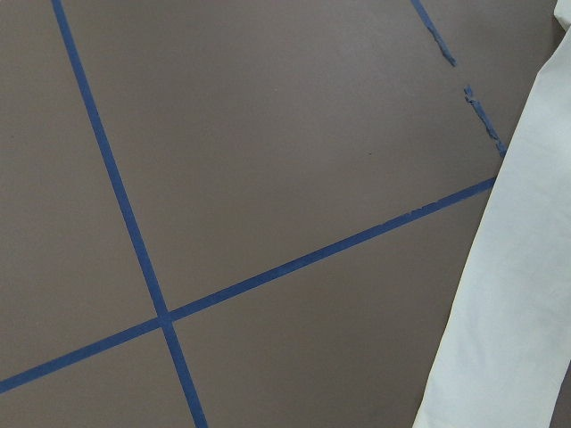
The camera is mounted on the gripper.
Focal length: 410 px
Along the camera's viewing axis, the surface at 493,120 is 47 centimeters out.
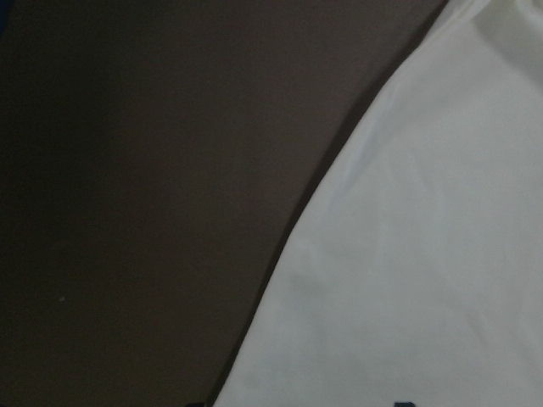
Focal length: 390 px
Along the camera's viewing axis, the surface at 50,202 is 17 centimeters out.
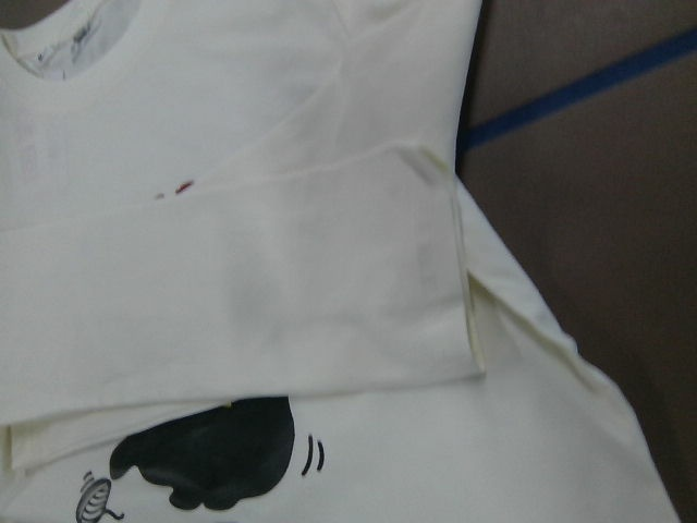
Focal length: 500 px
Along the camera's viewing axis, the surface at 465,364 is 24 centimeters out.
